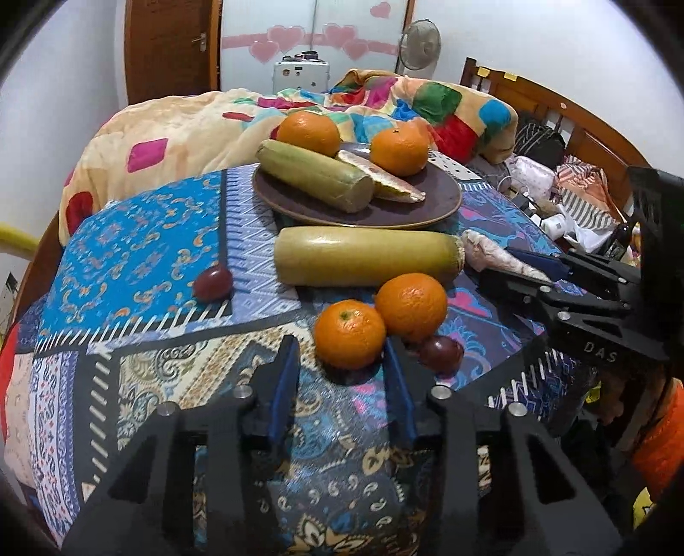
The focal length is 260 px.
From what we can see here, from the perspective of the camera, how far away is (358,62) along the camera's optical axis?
157.6 cm

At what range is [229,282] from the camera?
5.70 inches

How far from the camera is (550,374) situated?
0.119 m

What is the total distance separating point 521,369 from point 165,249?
259 mm

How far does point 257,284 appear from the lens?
0.518 ft

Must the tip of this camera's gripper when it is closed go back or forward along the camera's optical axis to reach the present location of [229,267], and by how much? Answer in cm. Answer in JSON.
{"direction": "forward", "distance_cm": 3.5}

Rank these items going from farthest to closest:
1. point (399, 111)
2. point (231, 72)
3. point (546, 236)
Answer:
point (231, 72) > point (399, 111) > point (546, 236)

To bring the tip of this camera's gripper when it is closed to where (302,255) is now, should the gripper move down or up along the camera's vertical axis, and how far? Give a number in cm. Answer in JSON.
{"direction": "up", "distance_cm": 4.5}

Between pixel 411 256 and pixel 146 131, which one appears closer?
pixel 411 256

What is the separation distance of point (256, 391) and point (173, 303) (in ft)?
0.335

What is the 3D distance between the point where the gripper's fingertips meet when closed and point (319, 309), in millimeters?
26

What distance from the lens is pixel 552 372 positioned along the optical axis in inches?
4.70

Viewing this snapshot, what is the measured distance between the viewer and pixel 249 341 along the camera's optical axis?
12.9 cm

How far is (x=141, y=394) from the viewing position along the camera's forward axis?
9.7 centimetres

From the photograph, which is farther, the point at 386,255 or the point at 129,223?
the point at 129,223

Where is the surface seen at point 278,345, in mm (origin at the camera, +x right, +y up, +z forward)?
(-33, -36, 129)

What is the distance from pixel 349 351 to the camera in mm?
107

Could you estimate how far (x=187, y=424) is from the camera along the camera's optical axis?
61 millimetres

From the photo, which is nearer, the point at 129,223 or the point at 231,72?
the point at 129,223

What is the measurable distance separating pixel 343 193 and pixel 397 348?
0.121 metres

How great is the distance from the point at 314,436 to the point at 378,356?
2.01 inches

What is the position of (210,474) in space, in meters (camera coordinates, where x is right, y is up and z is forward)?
(-0.031, -0.046, 0.043)

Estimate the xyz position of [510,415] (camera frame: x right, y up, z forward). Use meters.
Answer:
(0.052, -0.043, 0.061)

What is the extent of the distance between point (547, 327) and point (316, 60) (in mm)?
1859

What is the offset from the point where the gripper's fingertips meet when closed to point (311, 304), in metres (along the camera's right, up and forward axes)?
(-0.018, 0.018, 0.018)

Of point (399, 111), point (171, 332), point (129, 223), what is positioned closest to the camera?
point (171, 332)

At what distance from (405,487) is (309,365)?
7.4 cm
